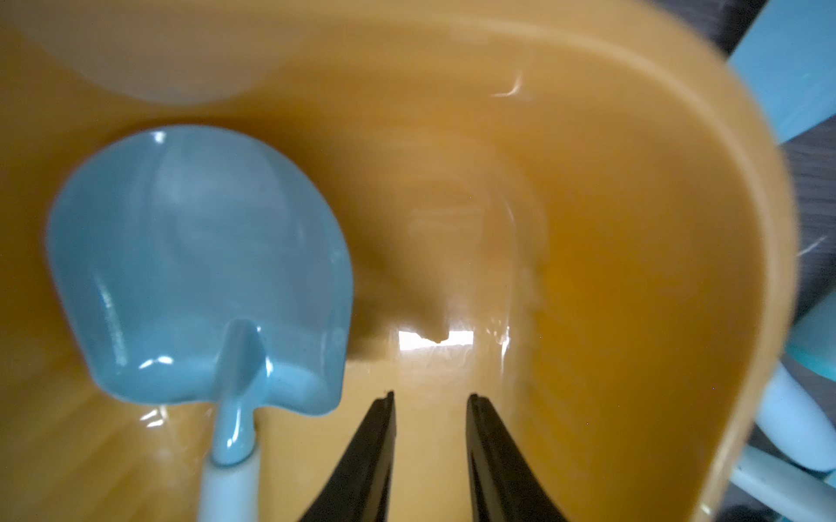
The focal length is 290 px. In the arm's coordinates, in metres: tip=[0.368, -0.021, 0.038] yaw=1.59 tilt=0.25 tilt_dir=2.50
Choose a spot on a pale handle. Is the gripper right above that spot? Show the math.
Pale handle: pixel (230, 483)
Spot straight below the gripper: (416, 368)
Error right in the picture ~ -0.072 m
Error up in the picture ~ -0.034 m
Picture right, in the arm's axes = (cos(yaw), sin(yaw)) = (cos(1.59), sin(1.59)) = (-0.019, 1.000)
Picture up, in the arm's axes = (-sin(yaw), cos(yaw)) = (-1.000, -0.019)
Move = error right * picture right + error up * picture up = -0.072 * (-0.019, 1.000) + (-0.034) * (-1.000, -0.019) = (0.035, -0.071) m
New position = tip + move = (0.368, -0.021) + (0.035, -0.071) = (0.403, -0.092) m
Distance to move = sqrt(0.035**2 + (-0.071)**2) = 0.079 m
Lined up (within 0.02 m)? 0.079 >= 0.02, so no
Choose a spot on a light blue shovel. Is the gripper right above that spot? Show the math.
Light blue shovel: pixel (198, 252)
Spot straight below the gripper: (416, 368)
Error right in the picture ~ -0.067 m
Error up in the picture ~ 0.050 m
Picture right, in the arm's axes = (cos(yaw), sin(yaw)) = (cos(1.59), sin(1.59)) = (-0.019, 1.000)
Picture up, in the arm's axes = (-sin(yaw), cos(yaw)) = (-1.000, -0.019)
Move = error right * picture right + error up * picture up = -0.067 * (-0.019, 1.000) + 0.050 * (-1.000, -0.019) = (-0.049, -0.068) m
New position = tip + move = (0.368, -0.021) + (-0.049, -0.068) = (0.319, -0.089) m
Distance to move = sqrt((-0.049)**2 + (-0.068)**2) = 0.084 m
Lined up (within 0.02 m)? 0.084 >= 0.02, so no
